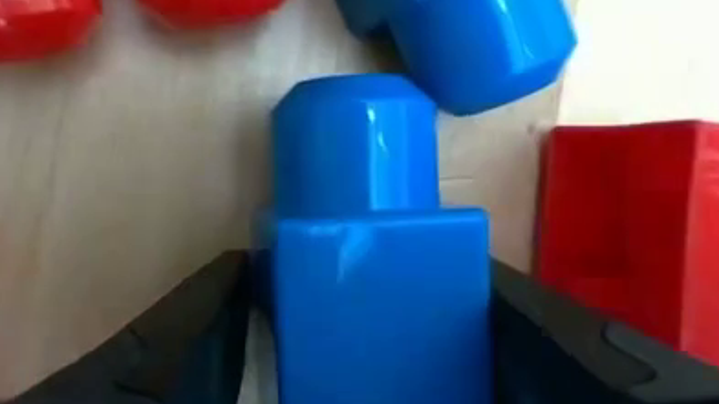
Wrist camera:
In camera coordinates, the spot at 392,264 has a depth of 8.2 centimeters.
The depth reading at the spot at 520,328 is 7.9 centimeters.
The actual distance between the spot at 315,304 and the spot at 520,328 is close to 2.6 centimeters.
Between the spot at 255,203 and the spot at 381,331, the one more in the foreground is the spot at 381,331.
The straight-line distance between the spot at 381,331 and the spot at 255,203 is 3.7 centimeters.
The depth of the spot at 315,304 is 8.1 centimeters.
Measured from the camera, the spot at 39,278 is 9.7 centimeters away.
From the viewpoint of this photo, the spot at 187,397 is 6.5 centimeters away.
